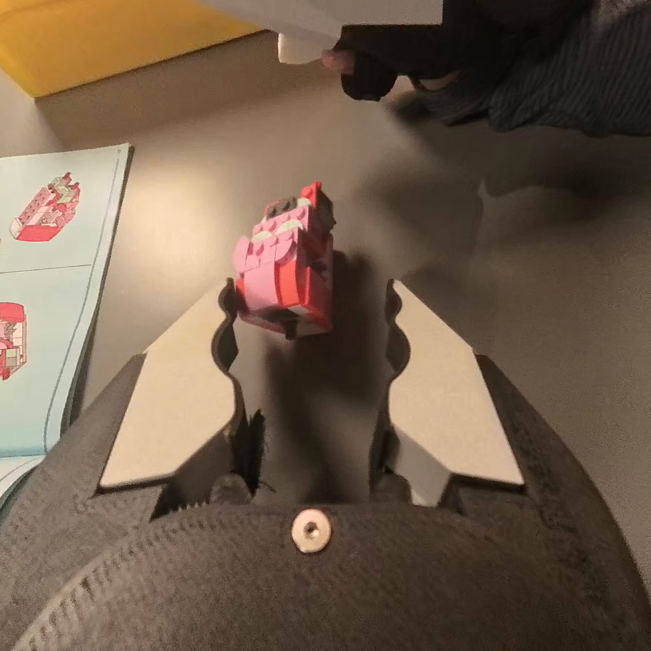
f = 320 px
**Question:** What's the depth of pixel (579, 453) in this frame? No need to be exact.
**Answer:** About 5in

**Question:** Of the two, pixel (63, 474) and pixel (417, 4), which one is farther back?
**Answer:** Pixel (417, 4)

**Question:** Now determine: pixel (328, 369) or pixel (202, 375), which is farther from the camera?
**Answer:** Pixel (328, 369)

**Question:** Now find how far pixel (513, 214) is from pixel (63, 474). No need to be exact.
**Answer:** About 9in

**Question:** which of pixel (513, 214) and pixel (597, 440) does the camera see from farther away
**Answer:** Pixel (513, 214)

